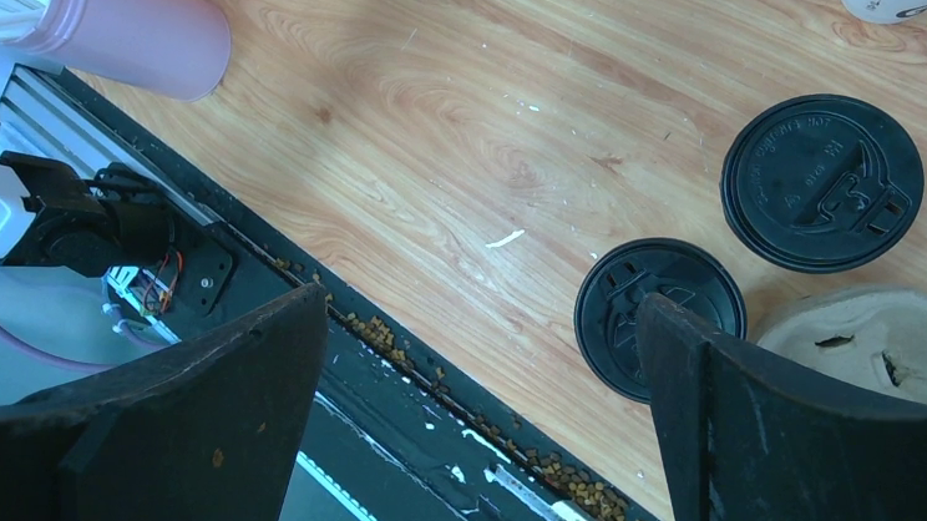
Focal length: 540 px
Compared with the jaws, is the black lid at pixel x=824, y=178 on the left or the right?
Right
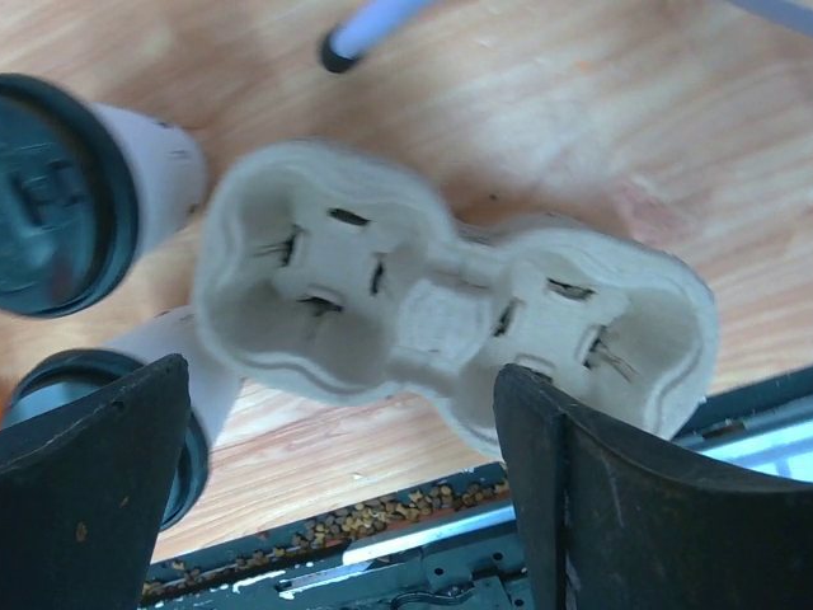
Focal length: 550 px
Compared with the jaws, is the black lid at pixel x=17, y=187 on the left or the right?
Left
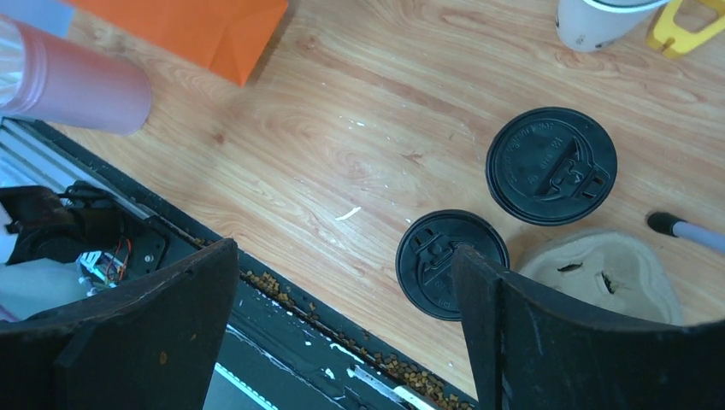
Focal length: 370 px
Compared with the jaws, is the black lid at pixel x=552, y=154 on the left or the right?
Right
